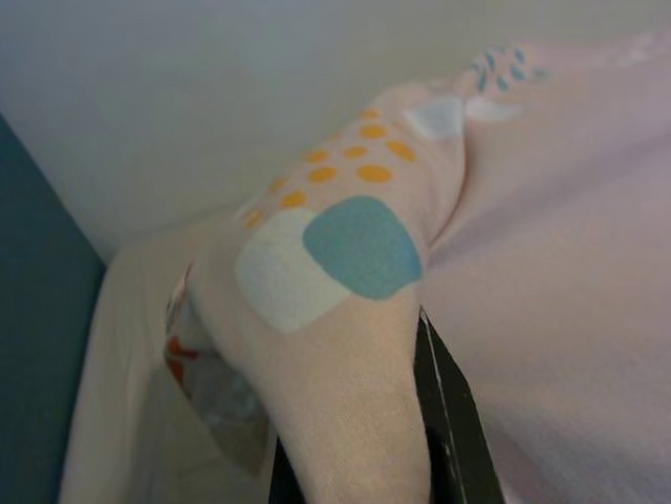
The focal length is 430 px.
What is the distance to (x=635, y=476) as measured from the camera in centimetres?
7.7

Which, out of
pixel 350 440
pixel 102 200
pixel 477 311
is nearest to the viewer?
pixel 350 440

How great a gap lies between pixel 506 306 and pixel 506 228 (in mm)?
23

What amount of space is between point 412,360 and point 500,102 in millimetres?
99

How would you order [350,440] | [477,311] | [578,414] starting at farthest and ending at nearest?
[477,311] > [578,414] > [350,440]

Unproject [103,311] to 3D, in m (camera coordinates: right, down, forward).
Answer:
(-0.355, 0.092, 0.641)

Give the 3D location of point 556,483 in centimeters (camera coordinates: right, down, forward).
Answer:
(4.0, 4.3, 7.9)

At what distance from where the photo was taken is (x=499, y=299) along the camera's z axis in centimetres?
10.7

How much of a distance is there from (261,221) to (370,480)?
5.2cm

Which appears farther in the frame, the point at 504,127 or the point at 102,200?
the point at 102,200

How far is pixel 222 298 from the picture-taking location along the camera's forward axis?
0.255ft

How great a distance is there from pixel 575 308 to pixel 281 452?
79 millimetres

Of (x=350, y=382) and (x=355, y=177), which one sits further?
(x=355, y=177)

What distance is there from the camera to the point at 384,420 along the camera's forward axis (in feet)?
0.209

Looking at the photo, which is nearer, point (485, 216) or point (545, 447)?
point (545, 447)

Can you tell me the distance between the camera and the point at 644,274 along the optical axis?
108 mm

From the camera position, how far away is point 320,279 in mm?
72

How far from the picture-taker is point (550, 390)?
8.7 centimetres

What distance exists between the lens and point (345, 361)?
0.214 feet

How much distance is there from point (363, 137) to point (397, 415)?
7.9cm

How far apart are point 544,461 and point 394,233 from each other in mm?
52

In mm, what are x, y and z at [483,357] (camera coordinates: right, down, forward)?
(33, 24, 97)

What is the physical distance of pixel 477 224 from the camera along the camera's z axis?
0.384ft
